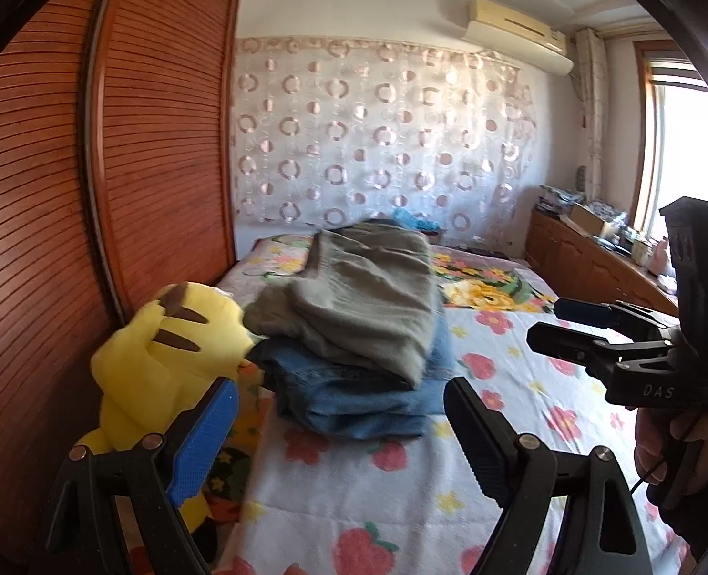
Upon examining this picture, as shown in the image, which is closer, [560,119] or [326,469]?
[326,469]

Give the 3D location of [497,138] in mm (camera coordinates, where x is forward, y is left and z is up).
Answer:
(1691, -999, 1043)

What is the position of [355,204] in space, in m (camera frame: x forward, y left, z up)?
(1.963, -0.016, 0.567)

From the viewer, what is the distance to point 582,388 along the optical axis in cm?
28.8

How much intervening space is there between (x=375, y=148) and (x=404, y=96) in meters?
0.423

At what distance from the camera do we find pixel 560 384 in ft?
0.976

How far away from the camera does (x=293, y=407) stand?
195 millimetres

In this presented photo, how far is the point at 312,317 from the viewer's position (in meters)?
0.207

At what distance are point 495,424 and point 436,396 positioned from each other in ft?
0.499

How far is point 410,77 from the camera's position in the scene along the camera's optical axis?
1.557 m

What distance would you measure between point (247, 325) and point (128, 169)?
584 mm

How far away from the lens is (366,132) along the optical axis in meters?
1.745

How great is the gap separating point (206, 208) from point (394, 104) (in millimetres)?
1415

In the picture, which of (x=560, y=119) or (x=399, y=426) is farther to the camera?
(x=560, y=119)

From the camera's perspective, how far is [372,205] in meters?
1.968

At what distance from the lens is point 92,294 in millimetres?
441

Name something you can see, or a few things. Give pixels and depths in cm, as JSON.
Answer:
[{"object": "yellow plush toy", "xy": [162, 347], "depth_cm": 40.2}]
